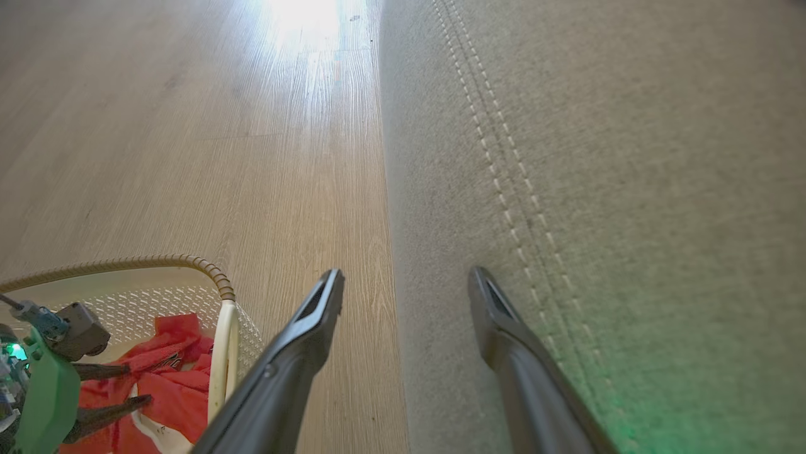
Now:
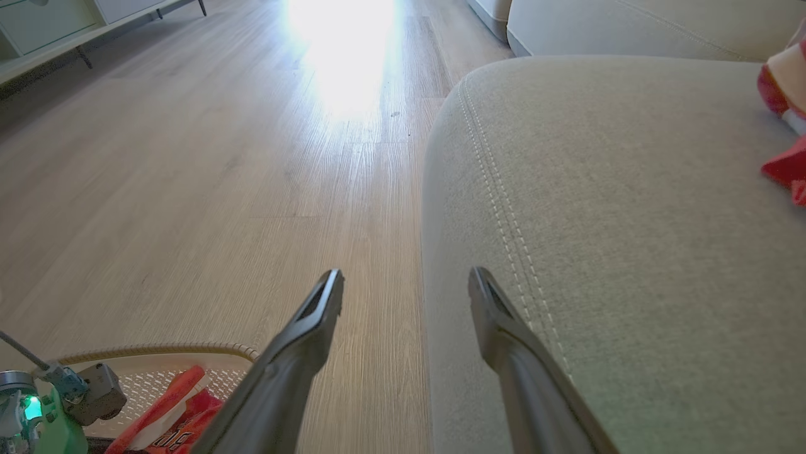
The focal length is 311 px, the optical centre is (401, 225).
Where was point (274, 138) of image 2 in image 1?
[218, 52]
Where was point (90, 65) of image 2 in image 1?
out of view
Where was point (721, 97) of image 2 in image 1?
out of view
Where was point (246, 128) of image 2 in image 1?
[184, 42]
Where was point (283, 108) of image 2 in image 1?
[225, 16]
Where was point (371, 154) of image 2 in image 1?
[330, 63]
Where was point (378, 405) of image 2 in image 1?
[349, 315]
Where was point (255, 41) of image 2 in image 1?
out of view
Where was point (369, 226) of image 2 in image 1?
[332, 141]
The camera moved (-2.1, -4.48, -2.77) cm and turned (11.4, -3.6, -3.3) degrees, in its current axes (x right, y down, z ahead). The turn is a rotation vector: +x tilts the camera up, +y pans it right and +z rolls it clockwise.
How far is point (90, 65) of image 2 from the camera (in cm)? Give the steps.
Same point in image 1: out of view, so can't triangulate
Depth by eye ≈ 127.7 cm
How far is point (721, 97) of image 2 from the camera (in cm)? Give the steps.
Same point in image 1: out of view, so can't triangulate
Depth by eye ≈ 22.0 cm
